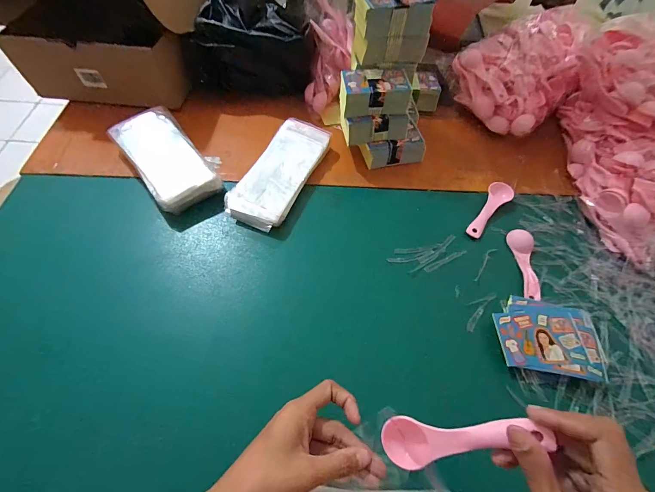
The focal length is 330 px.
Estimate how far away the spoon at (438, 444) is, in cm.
22.9
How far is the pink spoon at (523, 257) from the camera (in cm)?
44.5
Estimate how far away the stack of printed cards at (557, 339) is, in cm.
38.2
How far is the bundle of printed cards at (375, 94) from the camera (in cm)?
47.4
